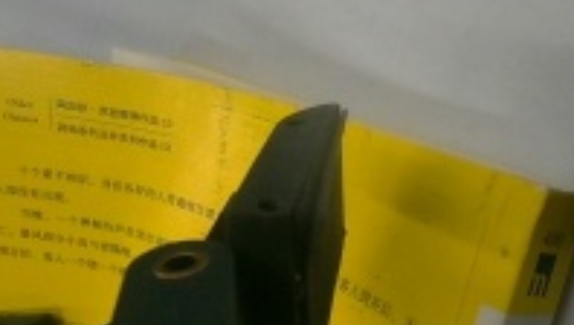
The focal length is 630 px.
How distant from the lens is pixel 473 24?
127mm

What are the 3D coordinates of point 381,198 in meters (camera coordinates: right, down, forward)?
(0.015, 0.006, 0.101)

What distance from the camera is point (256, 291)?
7.1 centimetres

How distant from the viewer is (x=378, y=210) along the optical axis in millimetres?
102

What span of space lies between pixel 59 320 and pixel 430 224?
0.124 m

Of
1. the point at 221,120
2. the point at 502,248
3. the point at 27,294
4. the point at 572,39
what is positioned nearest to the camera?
the point at 502,248

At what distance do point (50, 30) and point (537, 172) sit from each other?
234 millimetres

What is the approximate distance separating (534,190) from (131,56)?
175 mm

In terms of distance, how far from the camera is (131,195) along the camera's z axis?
0.164m

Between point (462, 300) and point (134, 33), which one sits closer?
point (462, 300)

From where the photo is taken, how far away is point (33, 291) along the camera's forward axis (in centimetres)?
18.5

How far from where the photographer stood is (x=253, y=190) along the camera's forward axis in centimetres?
7.4

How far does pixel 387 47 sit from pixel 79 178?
0.278 feet

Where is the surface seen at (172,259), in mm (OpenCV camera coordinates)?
(-12, 10, 71)

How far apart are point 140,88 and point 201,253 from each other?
0.306 feet

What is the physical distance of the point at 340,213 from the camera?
0.093 meters

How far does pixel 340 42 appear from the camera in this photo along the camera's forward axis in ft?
0.512

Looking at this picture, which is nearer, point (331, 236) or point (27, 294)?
point (331, 236)

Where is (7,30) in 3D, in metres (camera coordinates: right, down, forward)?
(-0.130, -0.063, 0.323)

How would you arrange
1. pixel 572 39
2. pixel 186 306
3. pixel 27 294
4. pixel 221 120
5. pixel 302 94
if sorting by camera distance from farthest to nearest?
1. pixel 27 294
2. pixel 302 94
3. pixel 221 120
4. pixel 572 39
5. pixel 186 306

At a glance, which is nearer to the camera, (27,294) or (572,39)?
(572,39)

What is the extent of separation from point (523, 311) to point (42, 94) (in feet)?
0.423

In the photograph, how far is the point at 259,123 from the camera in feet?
0.434
